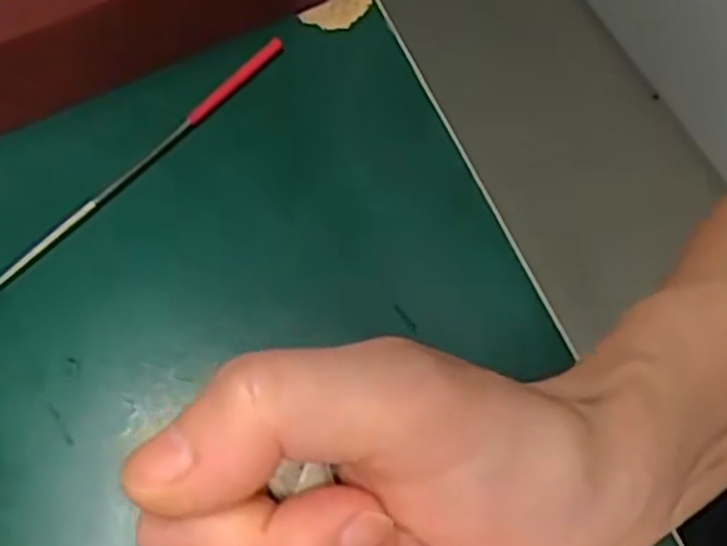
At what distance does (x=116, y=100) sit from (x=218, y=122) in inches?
1.46

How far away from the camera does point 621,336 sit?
0.661ft

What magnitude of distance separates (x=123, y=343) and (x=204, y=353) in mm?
24

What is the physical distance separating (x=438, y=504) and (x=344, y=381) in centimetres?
2.8

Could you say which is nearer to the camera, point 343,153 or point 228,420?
point 228,420

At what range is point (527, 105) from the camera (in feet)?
2.37

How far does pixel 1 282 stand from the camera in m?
0.25

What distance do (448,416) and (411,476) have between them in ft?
0.04

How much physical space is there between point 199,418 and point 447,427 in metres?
0.04

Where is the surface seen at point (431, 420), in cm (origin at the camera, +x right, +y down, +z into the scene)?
(1.1, 2.4, 13.7)

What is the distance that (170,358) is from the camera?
246 millimetres

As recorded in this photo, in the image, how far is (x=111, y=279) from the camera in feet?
0.84

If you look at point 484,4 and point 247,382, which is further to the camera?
point 484,4

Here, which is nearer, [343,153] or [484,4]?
[343,153]

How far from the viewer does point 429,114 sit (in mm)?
290

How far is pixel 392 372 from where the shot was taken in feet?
0.45

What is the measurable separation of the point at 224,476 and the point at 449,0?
582mm

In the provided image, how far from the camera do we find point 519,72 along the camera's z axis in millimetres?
692

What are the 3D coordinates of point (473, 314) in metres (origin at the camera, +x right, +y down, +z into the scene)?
(0.033, 0.013, 0.256)

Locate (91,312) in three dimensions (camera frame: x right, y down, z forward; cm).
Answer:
(-8.2, 1.2, 25.0)

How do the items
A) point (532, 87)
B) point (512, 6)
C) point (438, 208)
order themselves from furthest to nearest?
point (532, 87)
point (512, 6)
point (438, 208)

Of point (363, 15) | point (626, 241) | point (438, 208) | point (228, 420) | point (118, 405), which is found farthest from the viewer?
point (626, 241)

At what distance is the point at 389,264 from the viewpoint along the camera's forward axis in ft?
0.88
